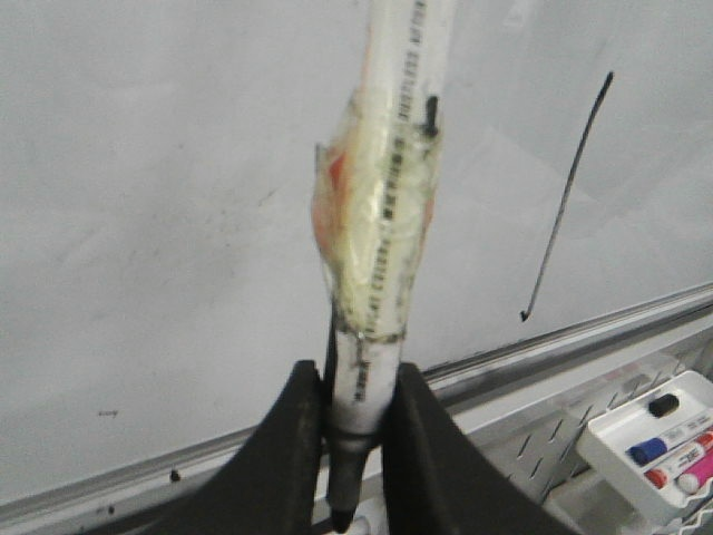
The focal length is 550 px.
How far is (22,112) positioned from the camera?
4.48 inches

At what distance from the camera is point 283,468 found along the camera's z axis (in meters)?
0.074

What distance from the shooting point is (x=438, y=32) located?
0.267 ft

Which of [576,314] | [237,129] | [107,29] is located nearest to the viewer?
[107,29]

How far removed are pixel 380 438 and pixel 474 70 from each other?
0.423 feet

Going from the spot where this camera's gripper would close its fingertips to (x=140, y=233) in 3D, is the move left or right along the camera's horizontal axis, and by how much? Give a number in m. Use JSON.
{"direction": "left", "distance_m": 0.055}

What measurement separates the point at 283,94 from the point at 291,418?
90 mm

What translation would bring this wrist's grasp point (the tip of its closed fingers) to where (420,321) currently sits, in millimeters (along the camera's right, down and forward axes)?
(28, 0, 120)

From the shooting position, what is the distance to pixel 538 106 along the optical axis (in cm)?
21.2

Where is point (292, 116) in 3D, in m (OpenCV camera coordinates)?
(-0.018, -0.035, 0.150)

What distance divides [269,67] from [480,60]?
7.7cm

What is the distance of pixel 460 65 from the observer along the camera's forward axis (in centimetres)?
17.8

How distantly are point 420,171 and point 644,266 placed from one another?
317 millimetres

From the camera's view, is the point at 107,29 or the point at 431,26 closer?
the point at 431,26

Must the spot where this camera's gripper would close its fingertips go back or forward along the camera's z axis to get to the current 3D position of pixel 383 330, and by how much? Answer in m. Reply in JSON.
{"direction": "back", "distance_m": 0.024}

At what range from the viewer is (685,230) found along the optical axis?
36.3 centimetres

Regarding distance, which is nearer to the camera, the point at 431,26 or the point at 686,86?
the point at 431,26

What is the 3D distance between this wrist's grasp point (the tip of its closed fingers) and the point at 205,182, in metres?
0.070

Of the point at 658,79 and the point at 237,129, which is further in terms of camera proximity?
the point at 658,79

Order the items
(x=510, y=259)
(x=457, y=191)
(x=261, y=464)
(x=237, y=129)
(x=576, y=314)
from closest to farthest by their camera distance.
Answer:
1. (x=261, y=464)
2. (x=237, y=129)
3. (x=457, y=191)
4. (x=510, y=259)
5. (x=576, y=314)

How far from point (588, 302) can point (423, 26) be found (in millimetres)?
288

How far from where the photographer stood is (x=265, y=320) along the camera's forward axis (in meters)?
0.181

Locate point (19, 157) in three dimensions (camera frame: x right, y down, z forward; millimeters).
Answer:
(-71, -19, 117)

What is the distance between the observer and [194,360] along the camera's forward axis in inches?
6.77

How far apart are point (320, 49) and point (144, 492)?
146 millimetres

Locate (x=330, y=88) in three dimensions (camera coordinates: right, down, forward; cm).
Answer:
(-0.8, -4.4, 15.3)

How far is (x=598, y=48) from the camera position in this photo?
215 mm
